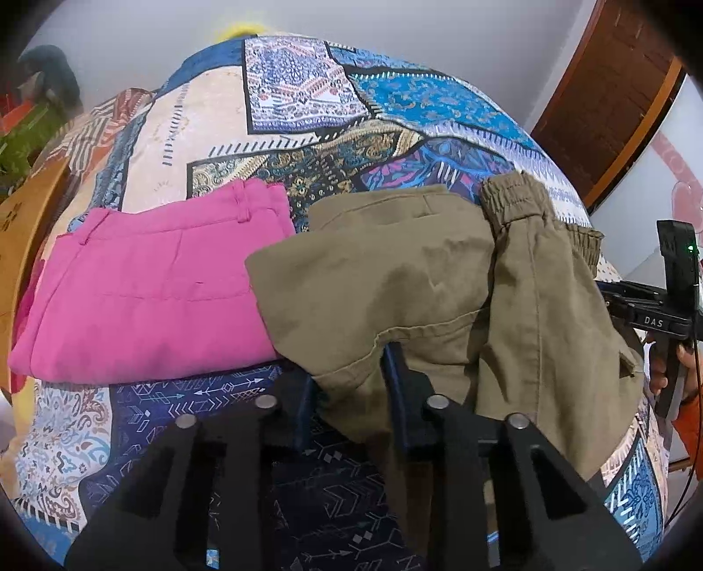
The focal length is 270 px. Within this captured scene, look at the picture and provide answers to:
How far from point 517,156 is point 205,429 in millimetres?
383

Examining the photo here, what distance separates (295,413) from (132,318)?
0.124 meters

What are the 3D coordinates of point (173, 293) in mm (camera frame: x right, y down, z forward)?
(-110, 6, 139)

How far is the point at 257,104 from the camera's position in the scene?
29.3 centimetres

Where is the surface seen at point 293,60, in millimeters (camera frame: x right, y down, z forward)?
(-101, -376, 333)

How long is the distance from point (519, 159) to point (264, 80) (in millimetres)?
378

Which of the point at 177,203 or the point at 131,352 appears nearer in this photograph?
the point at 131,352

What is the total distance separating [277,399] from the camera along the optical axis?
7.8 centimetres

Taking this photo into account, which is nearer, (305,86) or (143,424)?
(143,424)

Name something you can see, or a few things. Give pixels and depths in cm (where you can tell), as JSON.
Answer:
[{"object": "wooden door", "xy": [615, 88]}, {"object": "patterned bedspread", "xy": [317, 110], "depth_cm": 31.2}]

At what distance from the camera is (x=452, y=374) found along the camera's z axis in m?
0.124

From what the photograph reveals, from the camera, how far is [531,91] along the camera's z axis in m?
1.333

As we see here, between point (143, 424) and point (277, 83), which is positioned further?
point (277, 83)

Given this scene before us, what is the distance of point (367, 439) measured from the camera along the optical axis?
10.9 centimetres

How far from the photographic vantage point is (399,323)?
11.4cm

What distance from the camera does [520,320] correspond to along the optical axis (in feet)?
0.387

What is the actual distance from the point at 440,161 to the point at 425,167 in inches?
0.54

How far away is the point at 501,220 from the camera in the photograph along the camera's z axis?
0.156 meters
